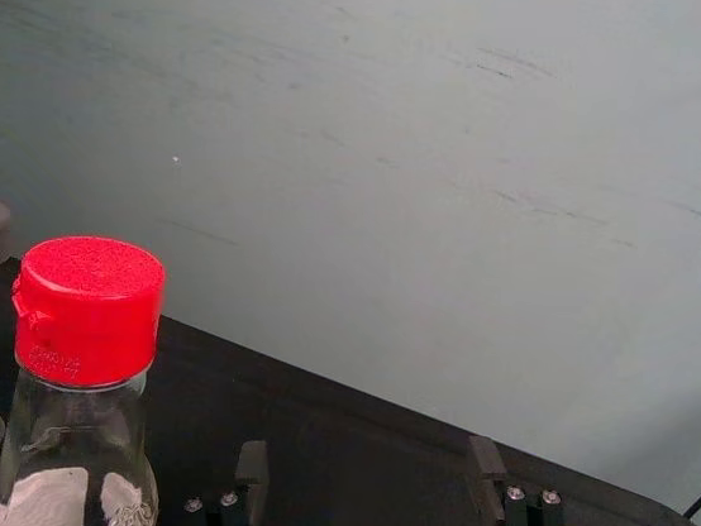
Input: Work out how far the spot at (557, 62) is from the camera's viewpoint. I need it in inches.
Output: It's roughly 22.1 inches from the lens.
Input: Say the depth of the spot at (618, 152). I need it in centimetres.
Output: The spot at (618, 152) sits about 58.2 centimetres away.
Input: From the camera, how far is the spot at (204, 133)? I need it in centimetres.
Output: 64.7 centimetres or so.
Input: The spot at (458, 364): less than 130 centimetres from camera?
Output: Yes.
